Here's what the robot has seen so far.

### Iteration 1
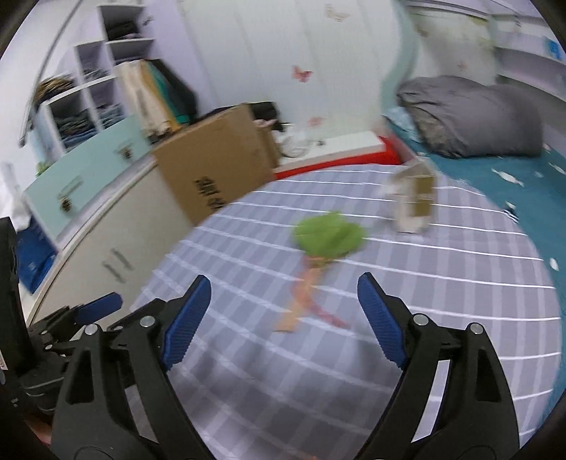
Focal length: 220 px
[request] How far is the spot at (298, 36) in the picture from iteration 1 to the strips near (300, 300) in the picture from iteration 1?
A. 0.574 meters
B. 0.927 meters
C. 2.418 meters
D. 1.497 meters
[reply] D.
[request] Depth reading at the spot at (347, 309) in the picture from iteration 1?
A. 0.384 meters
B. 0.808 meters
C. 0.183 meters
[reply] C.

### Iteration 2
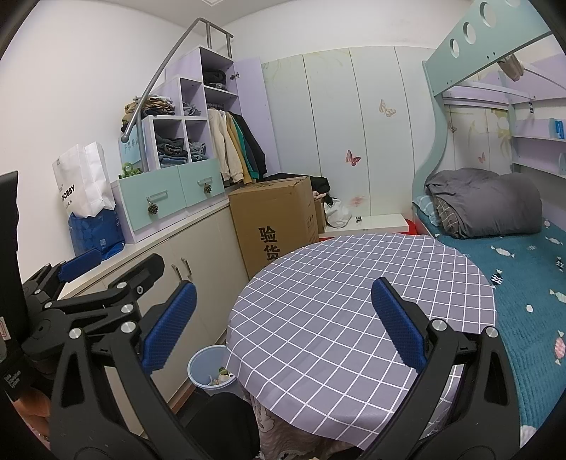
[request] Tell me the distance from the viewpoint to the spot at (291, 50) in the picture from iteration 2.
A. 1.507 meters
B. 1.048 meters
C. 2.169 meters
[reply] A.
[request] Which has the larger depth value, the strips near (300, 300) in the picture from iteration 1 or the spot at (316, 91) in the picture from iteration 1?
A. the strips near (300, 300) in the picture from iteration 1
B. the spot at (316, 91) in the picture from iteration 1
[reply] B.
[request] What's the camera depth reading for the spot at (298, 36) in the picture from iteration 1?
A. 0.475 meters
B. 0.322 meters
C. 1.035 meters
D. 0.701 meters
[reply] C.
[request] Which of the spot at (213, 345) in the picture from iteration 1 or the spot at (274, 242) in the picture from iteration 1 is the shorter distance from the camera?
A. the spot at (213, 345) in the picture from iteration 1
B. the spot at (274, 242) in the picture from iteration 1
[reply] A.
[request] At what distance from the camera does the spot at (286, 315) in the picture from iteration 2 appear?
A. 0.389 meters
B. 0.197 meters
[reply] A.
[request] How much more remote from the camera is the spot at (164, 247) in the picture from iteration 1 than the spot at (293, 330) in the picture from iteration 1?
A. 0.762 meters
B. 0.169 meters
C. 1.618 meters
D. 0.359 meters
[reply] A.
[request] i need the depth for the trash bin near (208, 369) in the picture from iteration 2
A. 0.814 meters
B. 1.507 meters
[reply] A.
